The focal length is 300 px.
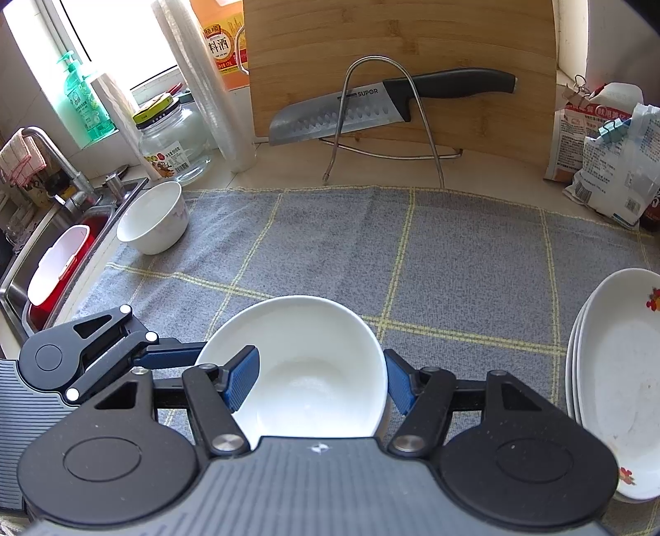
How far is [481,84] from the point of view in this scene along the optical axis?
202 mm

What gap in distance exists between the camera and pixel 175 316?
293mm

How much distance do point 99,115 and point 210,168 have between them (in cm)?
43.9

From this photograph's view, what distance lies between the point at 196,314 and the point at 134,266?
0.521 feet

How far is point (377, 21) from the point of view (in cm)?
22.1

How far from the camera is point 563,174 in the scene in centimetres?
25.8

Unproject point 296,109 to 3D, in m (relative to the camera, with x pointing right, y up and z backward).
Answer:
(-0.026, 0.197, -0.315)

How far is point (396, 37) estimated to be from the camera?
8.85 inches

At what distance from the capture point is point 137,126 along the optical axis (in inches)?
14.80

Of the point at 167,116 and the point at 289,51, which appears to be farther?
the point at 167,116

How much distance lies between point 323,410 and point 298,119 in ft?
1.019

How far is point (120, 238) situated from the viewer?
32.5 cm

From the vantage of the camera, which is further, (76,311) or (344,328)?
(76,311)

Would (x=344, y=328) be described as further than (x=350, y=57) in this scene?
No

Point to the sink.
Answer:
[24,264]

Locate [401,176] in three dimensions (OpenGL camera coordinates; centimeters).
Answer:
(9.6, 12.0, -33.0)

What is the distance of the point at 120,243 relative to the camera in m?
0.415

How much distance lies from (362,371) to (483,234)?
0.204 metres
